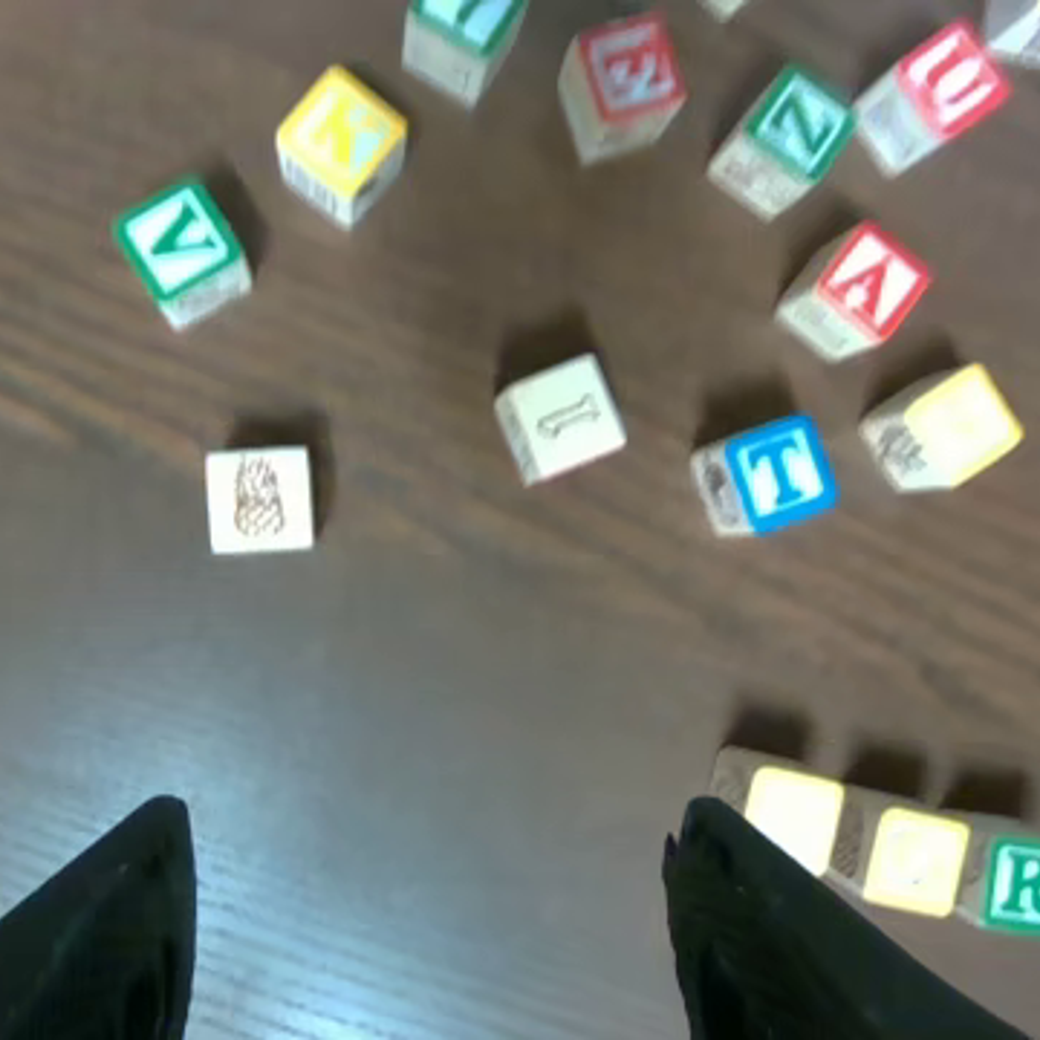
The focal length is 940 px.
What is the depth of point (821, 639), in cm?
32.7
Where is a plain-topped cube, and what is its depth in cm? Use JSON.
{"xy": [556, 414], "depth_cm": 29.0}
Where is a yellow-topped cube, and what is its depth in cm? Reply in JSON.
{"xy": [917, 856], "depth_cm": 29.7}
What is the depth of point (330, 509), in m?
0.314
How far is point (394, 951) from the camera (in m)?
0.312
